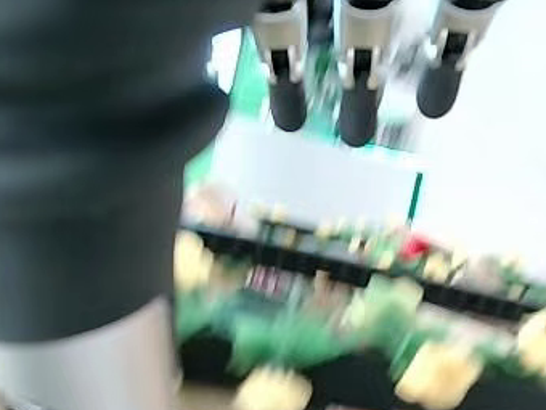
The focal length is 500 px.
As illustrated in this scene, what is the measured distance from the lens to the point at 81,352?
7.1 cm

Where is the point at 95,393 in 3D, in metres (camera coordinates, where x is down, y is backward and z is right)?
(0.028, -0.076, -0.027)

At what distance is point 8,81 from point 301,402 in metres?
0.14

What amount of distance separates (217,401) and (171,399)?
79mm

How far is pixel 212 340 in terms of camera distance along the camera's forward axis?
0.16 meters

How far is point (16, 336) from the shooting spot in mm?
69

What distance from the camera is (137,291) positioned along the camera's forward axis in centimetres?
7.1

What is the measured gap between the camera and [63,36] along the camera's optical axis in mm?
50

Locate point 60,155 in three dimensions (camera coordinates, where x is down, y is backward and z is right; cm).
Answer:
(-0.5, -5.6, -2.3)

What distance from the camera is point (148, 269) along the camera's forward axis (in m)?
0.07

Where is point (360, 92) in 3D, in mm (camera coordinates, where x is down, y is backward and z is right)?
(-40, -186, 32)

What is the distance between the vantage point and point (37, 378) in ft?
0.24

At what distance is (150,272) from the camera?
0.233 feet

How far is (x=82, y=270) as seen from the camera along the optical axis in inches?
2.56

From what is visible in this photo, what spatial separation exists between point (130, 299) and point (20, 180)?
0.91 inches
